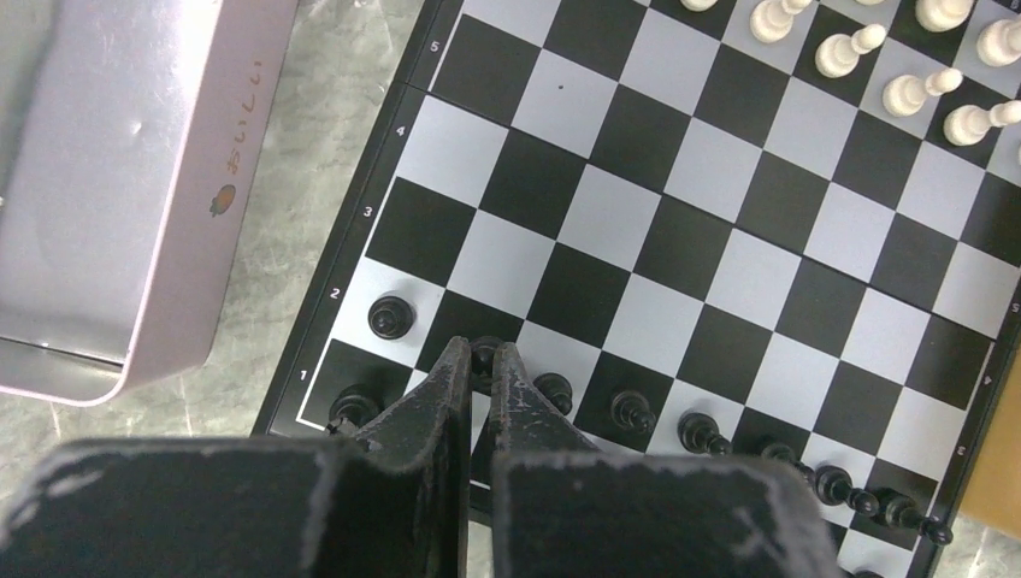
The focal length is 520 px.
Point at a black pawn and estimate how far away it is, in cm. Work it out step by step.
Pixel: (391, 313)
Opposite edges: (369, 318), (414, 318)
Span in the image = 414 - 369 = 45 px
Actual span ≈ 1.6 cm
Distance = focal length · actual span / span in the image = 520 · 1.6 / 45 = 18.5 cm
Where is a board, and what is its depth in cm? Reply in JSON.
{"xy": [647, 204], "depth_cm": 19.8}
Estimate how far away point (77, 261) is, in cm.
19.3
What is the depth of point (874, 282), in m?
0.210
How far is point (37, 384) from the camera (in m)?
0.152
